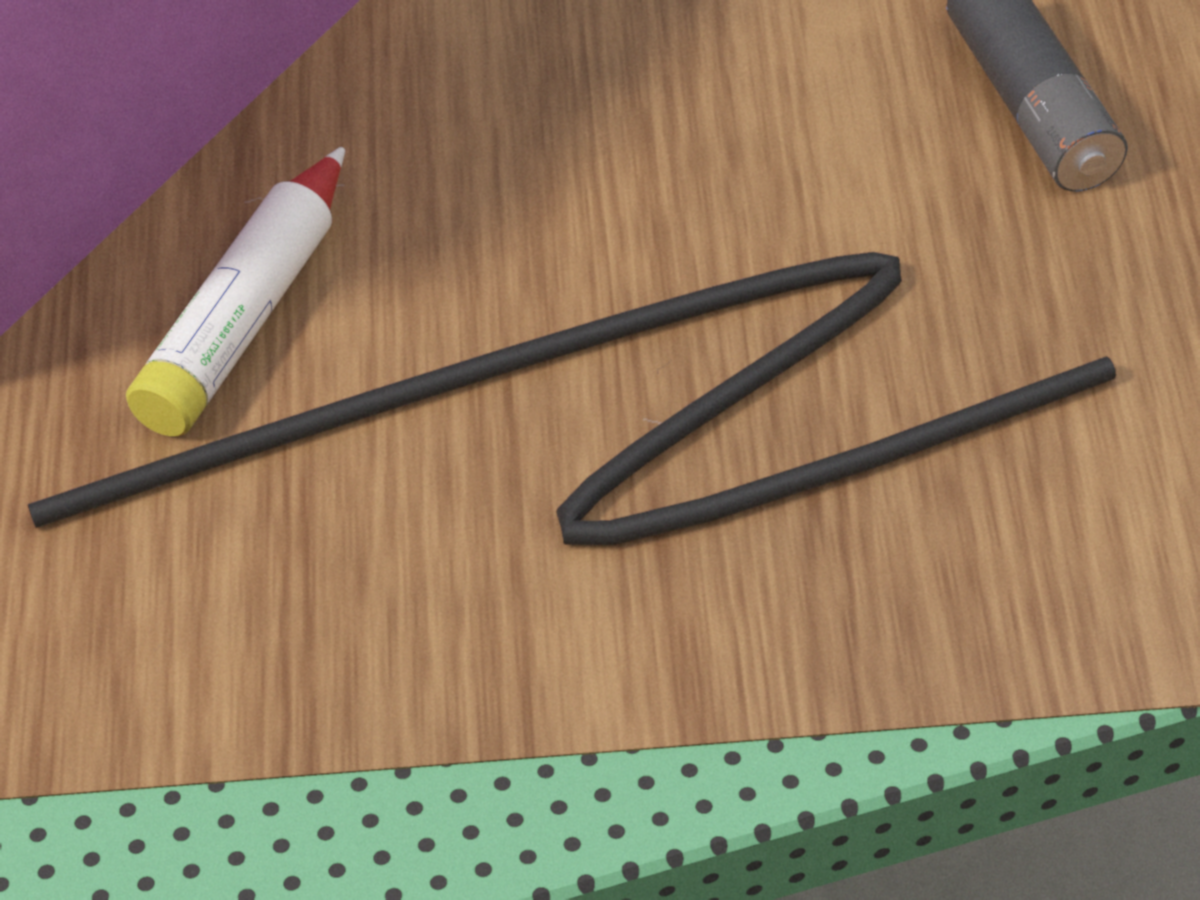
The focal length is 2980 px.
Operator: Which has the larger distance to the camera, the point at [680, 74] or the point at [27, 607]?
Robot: the point at [680, 74]
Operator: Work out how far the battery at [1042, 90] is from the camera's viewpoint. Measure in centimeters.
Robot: 77.5 cm
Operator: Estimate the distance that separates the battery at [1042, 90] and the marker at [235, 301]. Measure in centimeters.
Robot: 21.6 cm
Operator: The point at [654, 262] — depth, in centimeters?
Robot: 76.8 cm
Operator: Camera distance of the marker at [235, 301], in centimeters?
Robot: 74.2 cm
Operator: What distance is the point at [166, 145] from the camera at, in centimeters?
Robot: 78.8 cm
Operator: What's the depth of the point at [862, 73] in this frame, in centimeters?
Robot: 81.1 cm
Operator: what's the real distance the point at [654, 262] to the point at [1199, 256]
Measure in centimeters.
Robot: 13.9 cm
